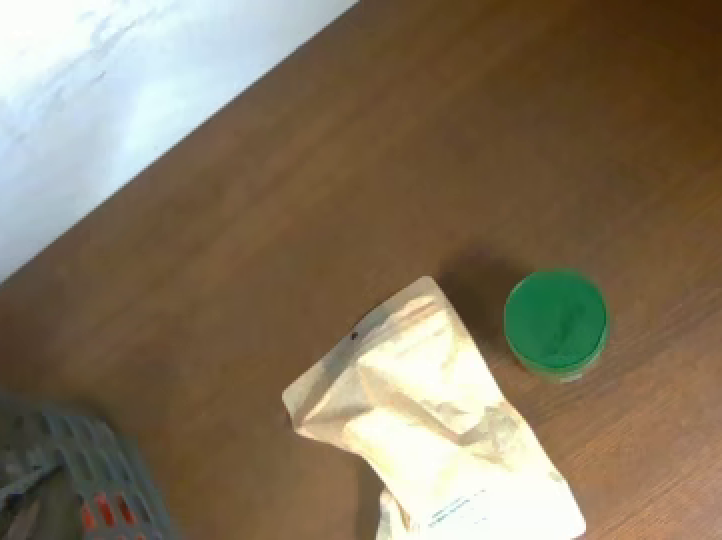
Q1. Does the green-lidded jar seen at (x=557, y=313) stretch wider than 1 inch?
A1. Yes

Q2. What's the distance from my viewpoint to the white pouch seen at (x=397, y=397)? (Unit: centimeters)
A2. Close to 47.1 centimeters.

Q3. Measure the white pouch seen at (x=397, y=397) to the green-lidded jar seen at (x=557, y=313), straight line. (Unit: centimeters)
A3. Just about 13.5 centimeters.

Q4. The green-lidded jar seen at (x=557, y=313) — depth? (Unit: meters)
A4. Depth: 0.416 meters.

